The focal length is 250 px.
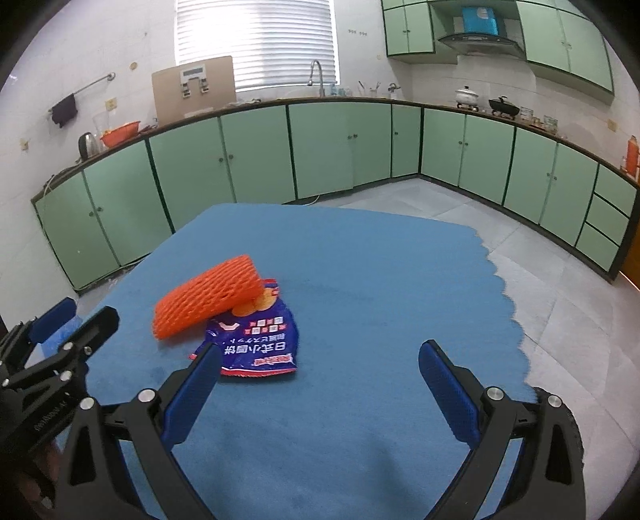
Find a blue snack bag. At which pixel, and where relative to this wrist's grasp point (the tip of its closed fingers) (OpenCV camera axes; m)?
[260, 344], offset (-0.056, 0.030, 0.086)

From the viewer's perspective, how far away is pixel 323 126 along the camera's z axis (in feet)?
4.865

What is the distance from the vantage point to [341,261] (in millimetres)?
317

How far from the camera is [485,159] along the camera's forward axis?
1.534 m

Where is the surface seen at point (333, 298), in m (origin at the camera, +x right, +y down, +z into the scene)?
(0.015, 0.027, 0.266)

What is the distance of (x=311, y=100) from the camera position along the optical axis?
4.393 ft

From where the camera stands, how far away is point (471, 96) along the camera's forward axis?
4.880ft

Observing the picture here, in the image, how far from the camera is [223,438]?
5.81 inches

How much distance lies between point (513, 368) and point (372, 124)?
1.980 metres

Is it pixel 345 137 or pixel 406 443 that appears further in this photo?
pixel 345 137

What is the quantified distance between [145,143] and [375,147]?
167.8cm

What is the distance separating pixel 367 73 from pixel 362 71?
70mm

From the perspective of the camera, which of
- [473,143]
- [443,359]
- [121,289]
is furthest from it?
[473,143]

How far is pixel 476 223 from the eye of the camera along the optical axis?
1.457m

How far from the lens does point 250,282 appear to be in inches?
9.37

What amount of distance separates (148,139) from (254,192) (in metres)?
0.785

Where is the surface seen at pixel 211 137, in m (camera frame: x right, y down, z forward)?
(-0.631, -0.790, 1.168)

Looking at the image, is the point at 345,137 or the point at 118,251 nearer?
the point at 118,251
